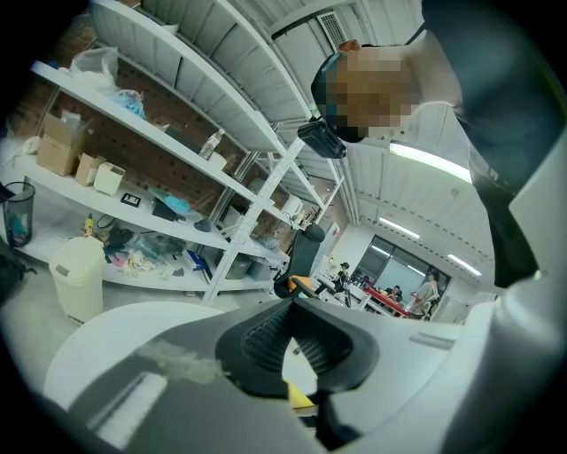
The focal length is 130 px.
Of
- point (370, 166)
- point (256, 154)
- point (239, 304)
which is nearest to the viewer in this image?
point (239, 304)

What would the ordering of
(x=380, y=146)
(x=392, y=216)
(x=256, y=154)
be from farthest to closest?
(x=392, y=216), (x=380, y=146), (x=256, y=154)

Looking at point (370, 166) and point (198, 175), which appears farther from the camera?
point (370, 166)

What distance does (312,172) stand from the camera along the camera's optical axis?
187.0 centimetres

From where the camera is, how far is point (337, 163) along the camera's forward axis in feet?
7.26

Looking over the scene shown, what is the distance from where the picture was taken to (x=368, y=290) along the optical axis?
6.760 ft

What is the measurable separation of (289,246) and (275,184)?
5.724ft

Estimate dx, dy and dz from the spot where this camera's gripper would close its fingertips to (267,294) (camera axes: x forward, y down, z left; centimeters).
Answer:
(154.0, 81.6, 27.0)

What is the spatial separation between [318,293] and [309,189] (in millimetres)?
1129

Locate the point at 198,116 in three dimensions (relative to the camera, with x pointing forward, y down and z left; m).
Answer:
(0.840, -0.991, 0.774)

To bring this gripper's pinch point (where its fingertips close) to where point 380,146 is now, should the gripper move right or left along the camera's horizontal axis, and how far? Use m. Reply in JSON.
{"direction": "right", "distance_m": 1.332}

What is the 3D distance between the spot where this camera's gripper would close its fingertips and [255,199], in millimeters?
911

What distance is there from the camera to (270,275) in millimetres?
1626

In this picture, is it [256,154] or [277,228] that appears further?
[277,228]

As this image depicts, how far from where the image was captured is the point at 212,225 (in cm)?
108.9

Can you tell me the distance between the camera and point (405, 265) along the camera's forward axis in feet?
12.04

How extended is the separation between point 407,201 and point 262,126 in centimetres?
319.8

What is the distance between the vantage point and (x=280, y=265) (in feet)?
5.53

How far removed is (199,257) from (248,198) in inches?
38.90

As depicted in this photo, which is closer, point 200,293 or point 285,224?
point 200,293

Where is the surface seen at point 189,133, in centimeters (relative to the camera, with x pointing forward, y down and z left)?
(86.4, -83.7, 85.4)

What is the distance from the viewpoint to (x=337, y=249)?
4.75 metres

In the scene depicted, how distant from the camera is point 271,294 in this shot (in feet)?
5.61

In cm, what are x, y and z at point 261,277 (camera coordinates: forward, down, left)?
(151.7, 57.0, 29.8)

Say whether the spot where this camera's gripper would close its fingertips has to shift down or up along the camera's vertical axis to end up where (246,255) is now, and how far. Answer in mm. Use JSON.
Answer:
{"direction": "down", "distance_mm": 232}

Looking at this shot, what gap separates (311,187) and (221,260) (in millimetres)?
1092

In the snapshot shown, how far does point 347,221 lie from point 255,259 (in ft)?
13.65
